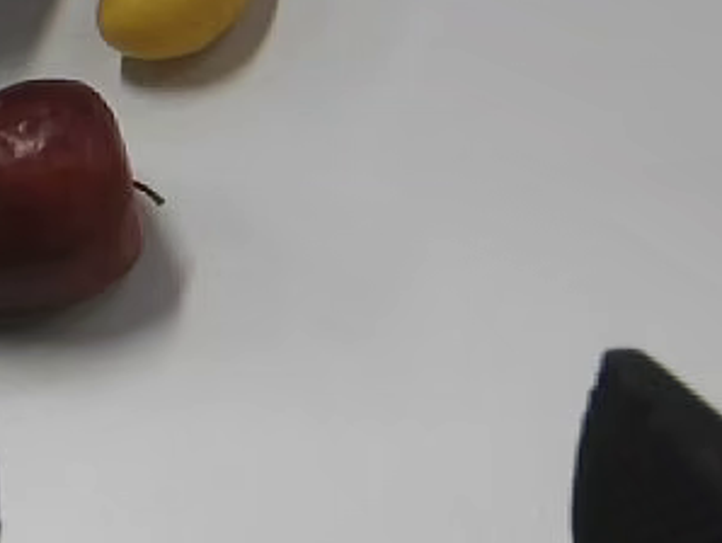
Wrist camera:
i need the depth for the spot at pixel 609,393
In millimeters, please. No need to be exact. 110 mm.
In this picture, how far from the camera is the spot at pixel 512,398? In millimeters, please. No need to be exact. 381 mm.
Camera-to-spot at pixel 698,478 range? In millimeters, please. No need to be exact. 94 mm.
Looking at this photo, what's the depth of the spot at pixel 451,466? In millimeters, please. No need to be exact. 367 mm.
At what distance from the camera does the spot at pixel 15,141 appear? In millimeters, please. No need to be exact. 344 mm.
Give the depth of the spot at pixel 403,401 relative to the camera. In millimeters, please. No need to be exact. 378 mm.
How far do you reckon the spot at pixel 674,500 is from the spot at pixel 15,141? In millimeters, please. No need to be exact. 284 mm.
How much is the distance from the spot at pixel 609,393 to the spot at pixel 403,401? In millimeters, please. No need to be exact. 269 mm.
